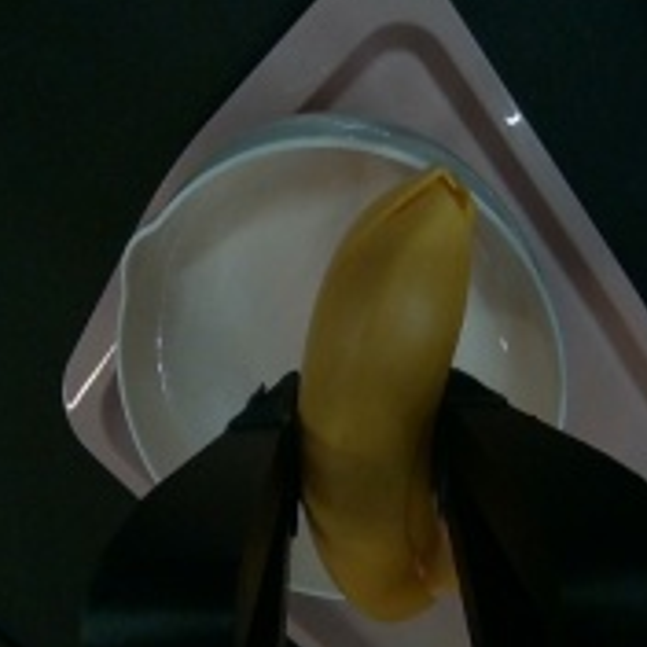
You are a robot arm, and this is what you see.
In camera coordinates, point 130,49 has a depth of 6.1 inches.
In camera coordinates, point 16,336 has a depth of 7.2 inches.
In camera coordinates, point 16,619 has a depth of 8.8 inches.
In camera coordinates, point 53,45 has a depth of 6.1 inches.
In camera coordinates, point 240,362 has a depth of 7.0 inches.
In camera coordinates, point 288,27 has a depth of 6.0 inches.
